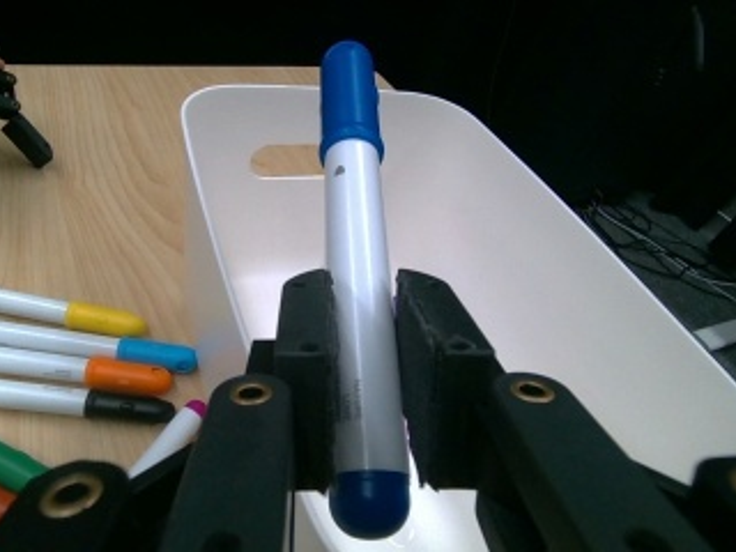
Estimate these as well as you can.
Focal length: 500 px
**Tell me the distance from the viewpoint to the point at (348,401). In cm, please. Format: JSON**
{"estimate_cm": 8.9}

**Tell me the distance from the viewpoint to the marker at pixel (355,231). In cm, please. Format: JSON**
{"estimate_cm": 12.0}

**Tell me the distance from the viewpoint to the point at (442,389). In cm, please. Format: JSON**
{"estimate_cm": 7.4}

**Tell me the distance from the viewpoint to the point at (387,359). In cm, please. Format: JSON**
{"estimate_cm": 9.4}

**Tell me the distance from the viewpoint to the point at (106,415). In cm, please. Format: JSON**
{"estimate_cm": 26.0}

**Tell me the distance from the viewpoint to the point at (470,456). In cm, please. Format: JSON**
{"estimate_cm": 7.8}

